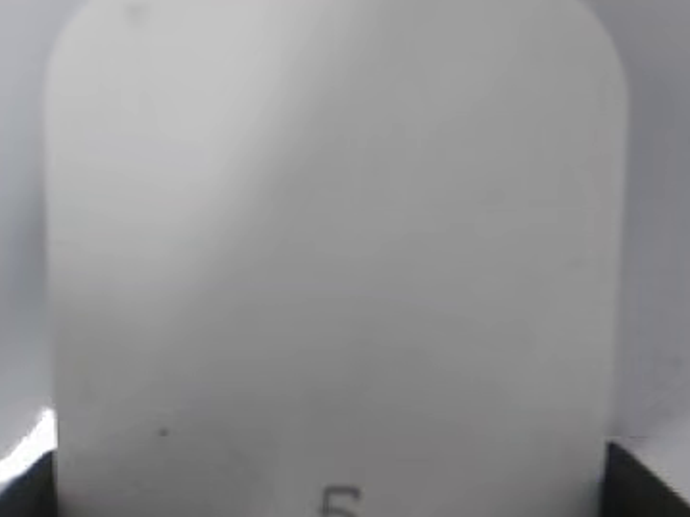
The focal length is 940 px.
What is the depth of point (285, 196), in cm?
10.2
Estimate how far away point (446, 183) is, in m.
0.103
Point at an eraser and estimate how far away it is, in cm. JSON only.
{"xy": [335, 325], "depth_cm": 10.4}
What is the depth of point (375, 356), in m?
0.105
